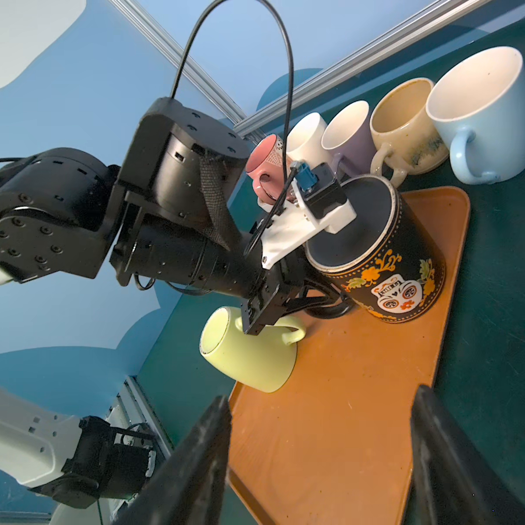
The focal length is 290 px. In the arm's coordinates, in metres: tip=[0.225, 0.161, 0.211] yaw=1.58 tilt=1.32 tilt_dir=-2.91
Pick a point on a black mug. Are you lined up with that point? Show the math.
Black mug: at (393, 272)
Going straight down, the gripper lands at: (491, 489)
Offset right in the picture ≈ -0.003 m
Offset up in the picture ≈ 0.132 m
Picture right, in the arm's axes = (cos(yaw), sin(yaw)) = (cos(1.58), sin(1.58)) = (-0.009, 1.000)
Picture up, in the arm's axes = (-sin(yaw), cos(yaw)) = (-1.000, -0.009)
Move = offset right * picture right + offset up * picture up = -0.003 * (-0.009, 1.000) + 0.132 * (-1.000, -0.009) = (-0.132, -0.004) m
Target = tip + move = (0.225, 0.161) + (-0.132, -0.004) = (0.093, 0.157) m
Distance to move = sqrt((-0.132)^2 + (-0.004)^2) = 0.132 m
Lined up (within 0.02 m)? 0.132 >= 0.02, so no
